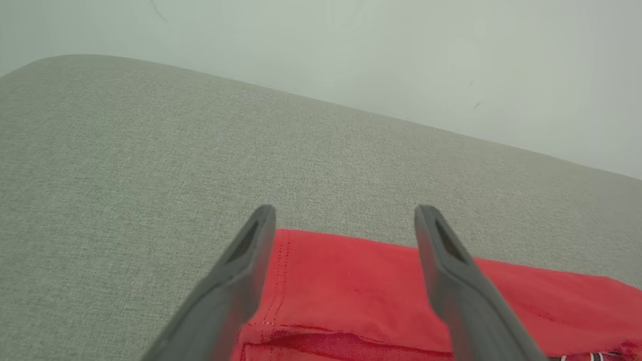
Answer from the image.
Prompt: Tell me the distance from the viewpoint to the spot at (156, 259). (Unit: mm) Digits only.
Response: 219

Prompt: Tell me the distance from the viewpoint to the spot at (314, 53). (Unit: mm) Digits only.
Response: 586

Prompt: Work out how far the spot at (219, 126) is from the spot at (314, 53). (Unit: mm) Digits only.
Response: 305

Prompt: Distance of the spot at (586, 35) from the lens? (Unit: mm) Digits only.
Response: 561

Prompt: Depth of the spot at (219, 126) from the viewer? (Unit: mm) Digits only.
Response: 342

